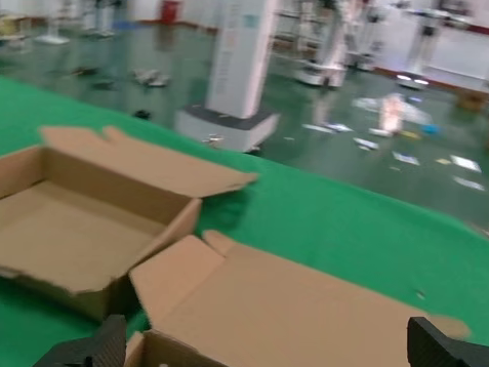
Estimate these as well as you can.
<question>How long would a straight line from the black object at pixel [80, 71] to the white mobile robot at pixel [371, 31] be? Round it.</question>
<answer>164 inches</answer>
